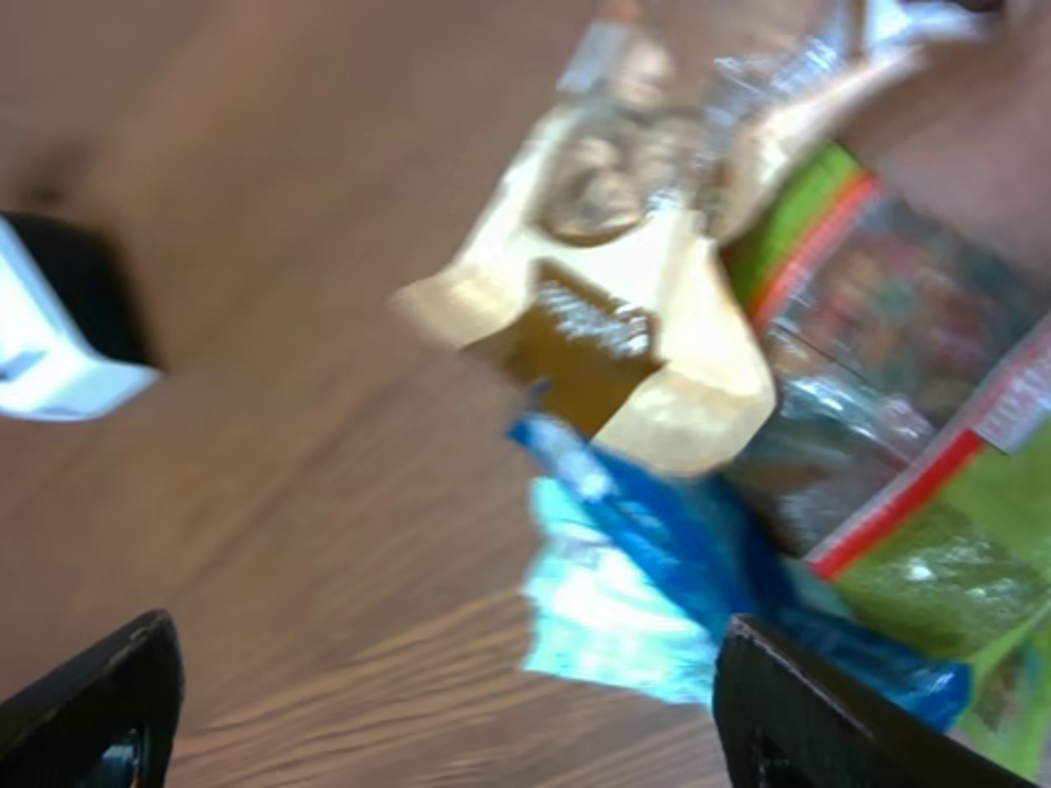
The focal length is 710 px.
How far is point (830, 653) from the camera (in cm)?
21.9
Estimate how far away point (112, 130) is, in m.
0.469
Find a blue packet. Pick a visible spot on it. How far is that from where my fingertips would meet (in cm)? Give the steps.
Where the fingertips would meet: pixel (443, 651), depth ≈ 9.5 cm
Blue packet: pixel (677, 524), depth ≈ 24.5 cm
Ahead = object depth - fingertip depth = 24.5 - 9.5 = 15.0 cm
Right of the fingertips ≈ 8.1 cm
Down from the fingertips ≈ 1.1 cm
Distance = √(ahead² + right² + down²) = √(15.0² + 8.1² + 1.1²) = 17.1 cm
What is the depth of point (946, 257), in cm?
22.2
